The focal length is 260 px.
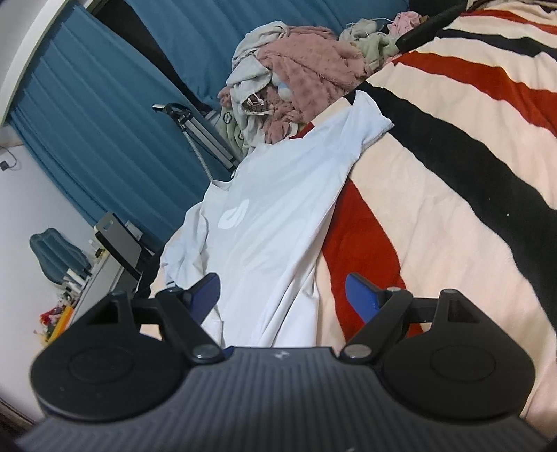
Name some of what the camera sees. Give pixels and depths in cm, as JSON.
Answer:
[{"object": "desk", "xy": [87, 296], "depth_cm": 113.0}, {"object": "metal stand", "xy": [202, 139], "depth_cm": 141.0}, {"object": "dark chair", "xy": [118, 240], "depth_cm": 133.2}, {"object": "shirt", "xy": [272, 209], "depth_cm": 49.3}]

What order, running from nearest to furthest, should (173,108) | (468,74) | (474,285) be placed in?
1. (474,285)
2. (468,74)
3. (173,108)

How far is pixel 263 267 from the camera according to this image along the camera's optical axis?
377 millimetres

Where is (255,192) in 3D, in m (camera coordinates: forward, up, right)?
(0.588, 0.054, -0.064)

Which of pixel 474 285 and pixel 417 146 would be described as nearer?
pixel 474 285

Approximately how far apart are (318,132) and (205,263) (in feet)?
1.290

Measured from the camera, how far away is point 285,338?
254 millimetres

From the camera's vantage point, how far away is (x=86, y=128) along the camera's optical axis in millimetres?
1427

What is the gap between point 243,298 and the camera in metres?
0.358

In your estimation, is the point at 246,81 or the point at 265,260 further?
the point at 246,81

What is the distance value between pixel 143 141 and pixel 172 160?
25.9cm

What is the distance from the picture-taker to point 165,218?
1.862 meters

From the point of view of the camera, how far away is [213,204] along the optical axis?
2.311ft

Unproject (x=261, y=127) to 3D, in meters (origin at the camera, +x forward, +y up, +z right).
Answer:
(1.257, 0.451, -0.107)

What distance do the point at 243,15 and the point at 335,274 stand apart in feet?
5.508

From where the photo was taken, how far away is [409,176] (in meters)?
0.350

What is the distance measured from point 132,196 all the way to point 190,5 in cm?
144.6

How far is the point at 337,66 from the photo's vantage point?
3.268 feet
